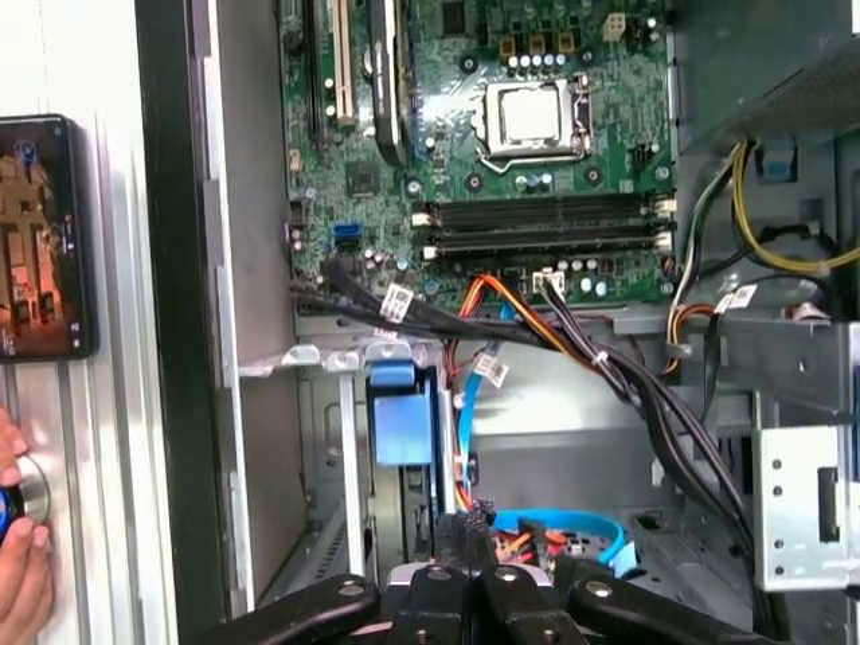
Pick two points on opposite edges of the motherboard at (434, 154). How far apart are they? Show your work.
Actual size ~ 24.3 cm
Edge pixels: (288, 154), (671, 154)
Apparent size = 671 - 288 = 383 px
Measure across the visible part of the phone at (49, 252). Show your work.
Actual size ~ 16.4 cm
Edge pixels: (49, 116), (49, 359)
Apparent size = 359 - 116 = 243 px
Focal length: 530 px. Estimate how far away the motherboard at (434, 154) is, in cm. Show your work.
Distance from the camera = focal length * actual size / apparent size = 530 * 24.3 / 383 = 33.6 cm
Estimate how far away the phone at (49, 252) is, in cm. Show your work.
Distance from the camera = focal length * actual size / apparent size = 530 * 16.4 / 243 = 35.8 cm
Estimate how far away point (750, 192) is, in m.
0.340
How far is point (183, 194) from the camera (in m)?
0.187
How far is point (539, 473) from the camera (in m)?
0.359
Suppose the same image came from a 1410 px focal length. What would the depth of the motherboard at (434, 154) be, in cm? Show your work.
Distance from the camera = focal length * actual size / apparent size = 1410 * 24.3 / 383 = 89.5 cm
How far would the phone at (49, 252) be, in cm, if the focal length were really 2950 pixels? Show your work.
Distance from the camera = focal length * actual size / apparent size = 2950 * 16.4 / 243 = 199.1 cm
